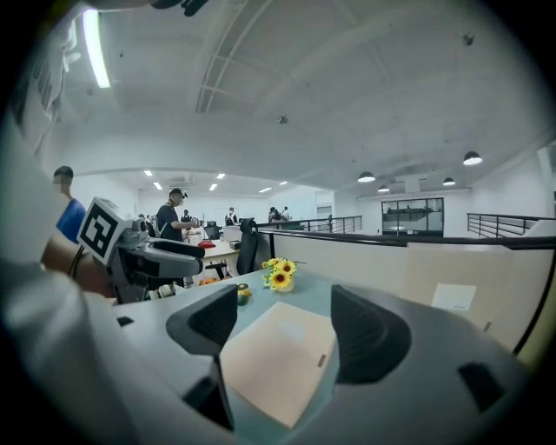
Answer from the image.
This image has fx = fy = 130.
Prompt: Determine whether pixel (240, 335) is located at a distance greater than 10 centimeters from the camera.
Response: yes

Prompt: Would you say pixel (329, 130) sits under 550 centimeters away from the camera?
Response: yes

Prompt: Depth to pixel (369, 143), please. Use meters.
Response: approximately 3.477 meters

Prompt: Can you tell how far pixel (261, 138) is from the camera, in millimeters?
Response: approximately 2887 millimeters

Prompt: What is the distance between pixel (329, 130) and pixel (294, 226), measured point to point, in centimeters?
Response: approximately 294.6 centimeters

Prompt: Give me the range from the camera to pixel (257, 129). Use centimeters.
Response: approximately 277.1 centimeters

